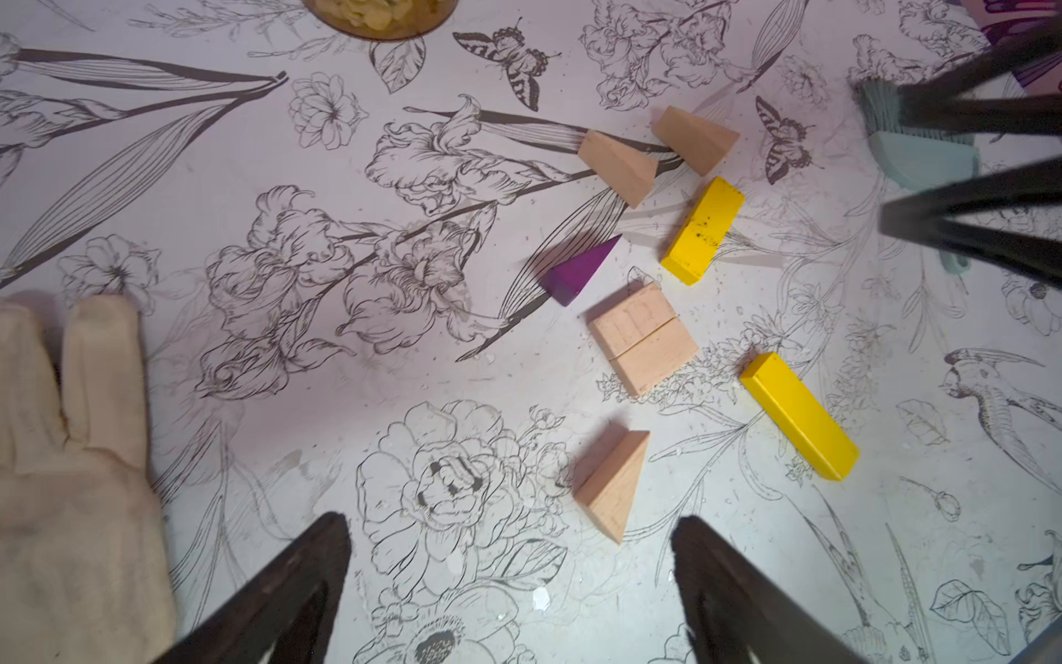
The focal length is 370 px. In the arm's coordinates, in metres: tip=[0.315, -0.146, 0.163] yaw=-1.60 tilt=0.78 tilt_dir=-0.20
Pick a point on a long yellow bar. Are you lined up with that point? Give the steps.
Long yellow bar: at (797, 413)
Spot straight below the gripper: (474, 484)
Gap right in the picture ~ 0.233 m
Gap up in the picture ~ 0.041 m
Picture right, in the arm's axes = (cos(yaw), sin(yaw)) = (cos(-1.60), sin(-1.60)) = (-0.029, -1.000)
Picture up, in the arm's axes = (-sin(yaw), cos(yaw)) = (1.000, -0.029)
Move = gap right * picture right + gap up * picture up = 0.233 * (-0.029, -1.000) + 0.041 * (1.000, -0.029) = (0.034, -0.234) m
Goal = tip + move = (0.315, -0.146) + (0.034, -0.234) = (0.349, -0.380) m
Length of the move = sqrt(0.034**2 + (-0.234)**2) = 0.236 m
Lined up (within 0.02 m)? 0.236 >= 0.02, so no
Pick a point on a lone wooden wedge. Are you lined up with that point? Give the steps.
Lone wooden wedge: at (612, 482)
Spot straight below the gripper: (474, 484)
Gap right in the picture ~ 0.081 m
Gap up in the picture ~ 0.001 m
Picture right, in the arm's axes = (cos(yaw), sin(yaw)) = (cos(-1.60), sin(-1.60)) = (-0.029, -1.000)
Picture up, in the arm's axes = (-sin(yaw), cos(yaw)) = (1.000, -0.029)
Move = gap right * picture right + gap up * picture up = 0.081 * (-0.029, -1.000) + 0.001 * (1.000, -0.029) = (-0.001, -0.081) m
Goal = tip + move = (0.315, -0.146) + (-0.001, -0.081) = (0.314, -0.227) m
Length of the move = sqrt((-0.001)**2 + (-0.081)**2) = 0.081 m
Lined up (within 0.02 m)? 0.081 >= 0.02, so no
